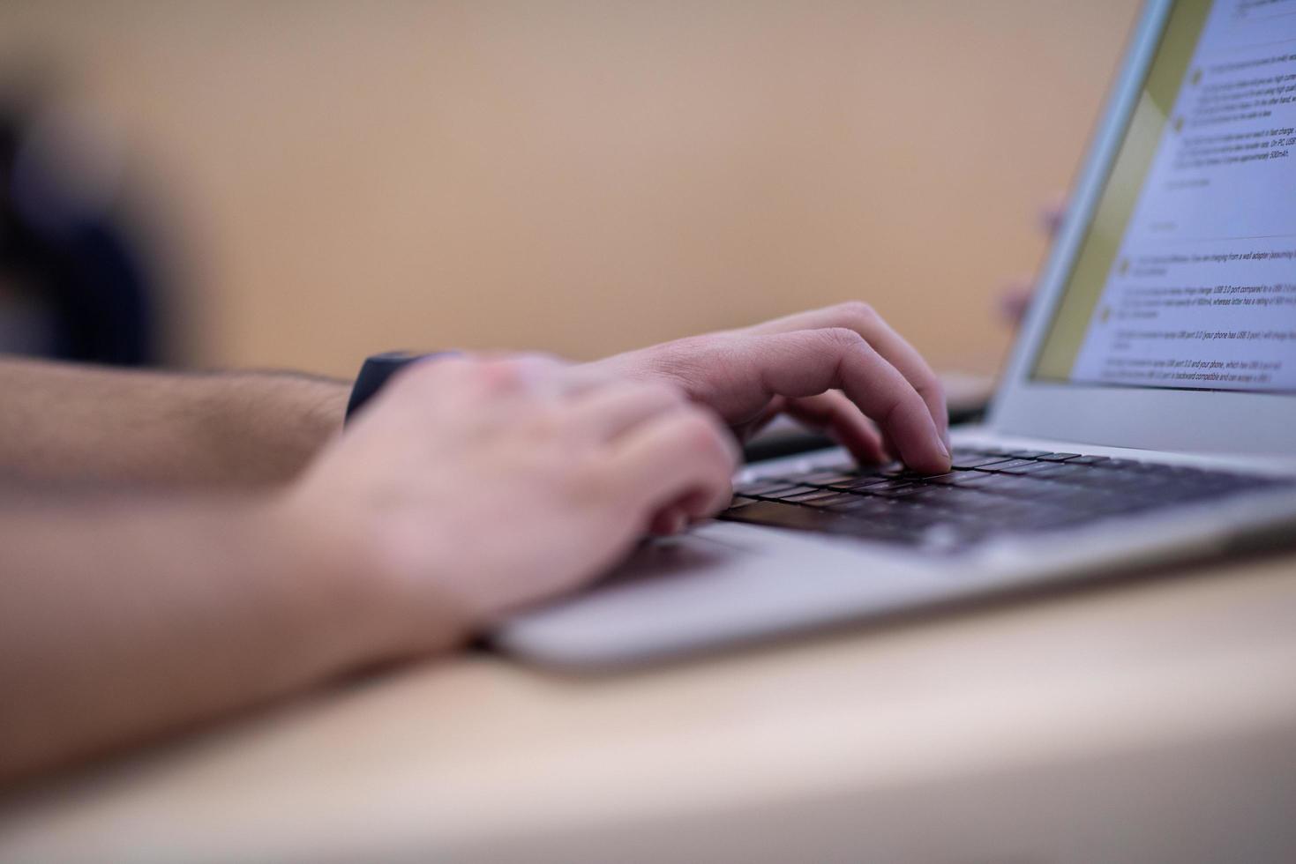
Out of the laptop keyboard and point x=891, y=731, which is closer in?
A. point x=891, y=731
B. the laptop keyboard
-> A
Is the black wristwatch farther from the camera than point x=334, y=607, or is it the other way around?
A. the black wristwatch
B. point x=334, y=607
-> A
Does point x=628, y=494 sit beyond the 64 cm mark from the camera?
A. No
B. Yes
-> A
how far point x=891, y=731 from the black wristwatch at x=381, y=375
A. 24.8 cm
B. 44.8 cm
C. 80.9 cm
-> A
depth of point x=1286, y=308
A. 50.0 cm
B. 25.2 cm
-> A
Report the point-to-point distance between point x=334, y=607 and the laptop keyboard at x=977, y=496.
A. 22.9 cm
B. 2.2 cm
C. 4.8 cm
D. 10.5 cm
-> A
